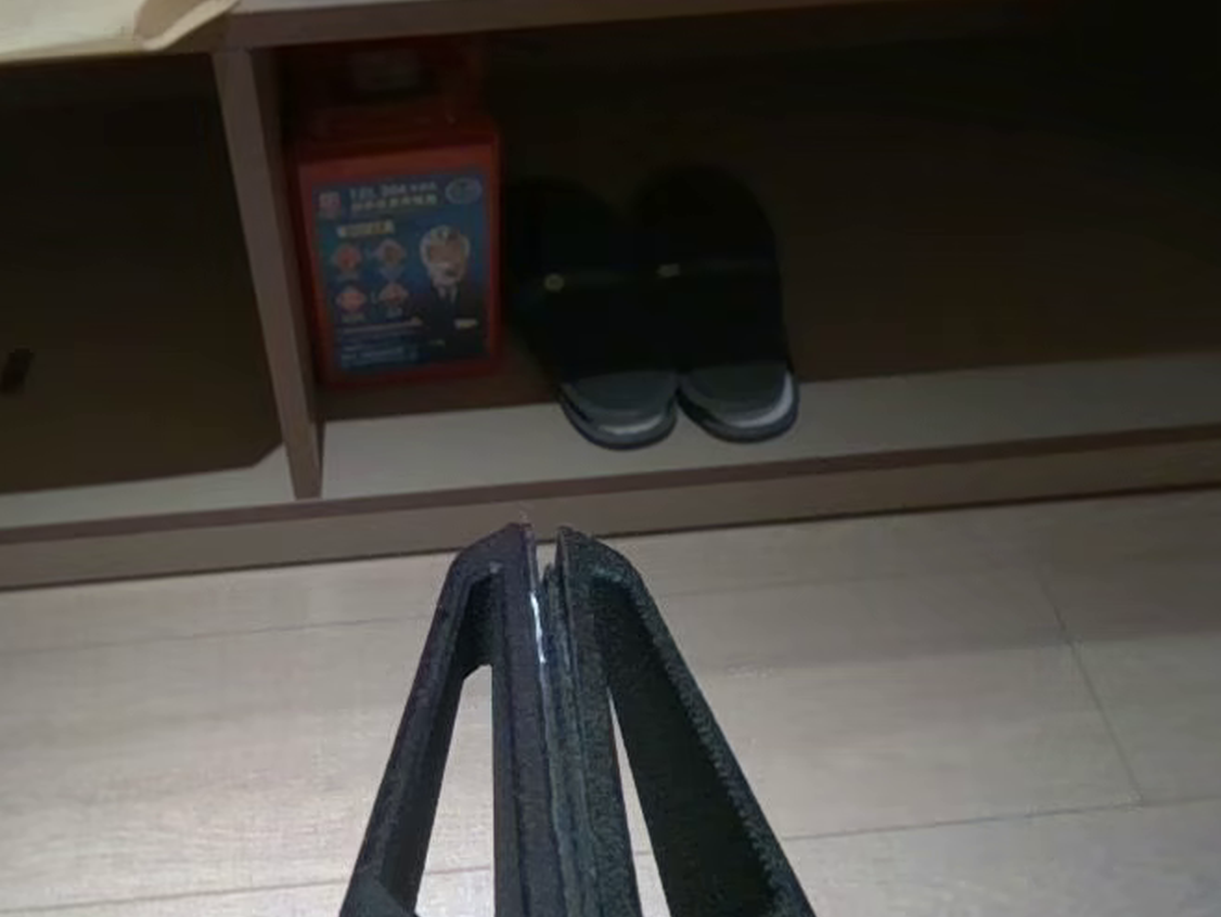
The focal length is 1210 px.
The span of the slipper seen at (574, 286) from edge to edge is 10.8 centimetres.
